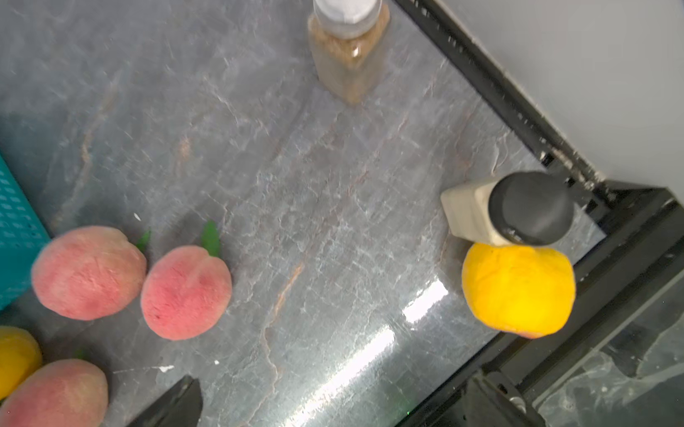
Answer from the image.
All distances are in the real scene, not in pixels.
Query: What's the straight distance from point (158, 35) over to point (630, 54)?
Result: Looks like 0.423 m.
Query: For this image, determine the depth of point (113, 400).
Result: Approximately 0.295 m.
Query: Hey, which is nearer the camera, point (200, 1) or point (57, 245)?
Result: Should be point (57, 245).
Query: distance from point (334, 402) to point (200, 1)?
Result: Best guess: 0.411 m.
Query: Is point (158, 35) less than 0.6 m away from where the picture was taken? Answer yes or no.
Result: Yes
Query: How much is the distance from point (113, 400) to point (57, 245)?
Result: ~0.171 m
